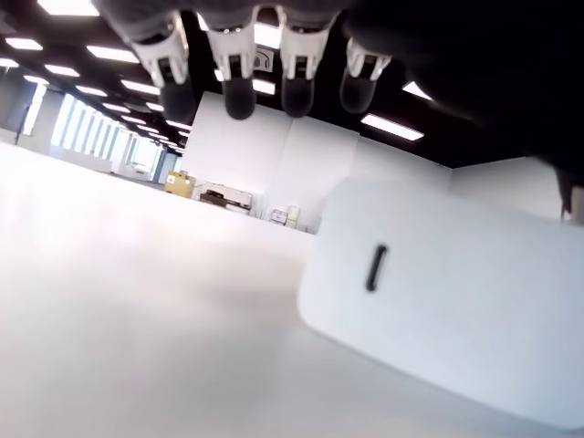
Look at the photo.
**How far from the camera would you say the spot at pixel x=205, y=116 is (centimeters)?**
641 centimeters.

**Is the gap between the camera and the spot at pixel x=256, y=129 smaller than 870 centimeters?**
Yes.

**Measure how far the spot at pixel x=453, y=172 and the spot at pixel x=246, y=179 are from each other. [centimeters]**
385 centimeters.

**how far between the spot at pixel x=343, y=157 and the spot at pixel x=212, y=108
[centimeters]**
246 centimeters.

**What distance separates the spot at pixel x=205, y=116 from the spot at pixel x=200, y=163 (centimeters)?**
86 centimeters.

**How far back from the lens is the spot at pixel x=343, y=157 (centimeters)?**
654 centimeters.

**From this vantage point, how far off is the spot at pixel x=246, y=179 (centimeters)?**
644 centimeters.

